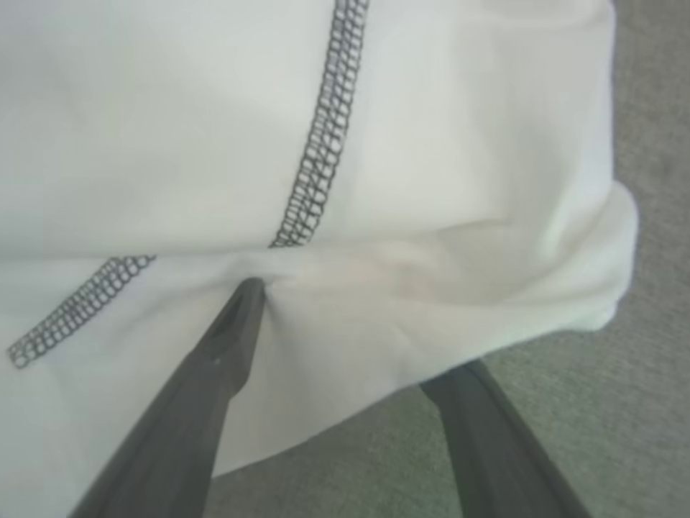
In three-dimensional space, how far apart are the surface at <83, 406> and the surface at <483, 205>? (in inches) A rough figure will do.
They're about 5in apart.
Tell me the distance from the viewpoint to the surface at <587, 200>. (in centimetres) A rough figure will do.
Close to 9cm.
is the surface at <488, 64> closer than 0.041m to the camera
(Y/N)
N
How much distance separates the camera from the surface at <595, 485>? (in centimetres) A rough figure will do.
9cm, roughly.
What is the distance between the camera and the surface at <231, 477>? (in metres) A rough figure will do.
Estimated at 0.09m.
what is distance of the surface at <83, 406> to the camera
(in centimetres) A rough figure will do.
The depth is 9cm.
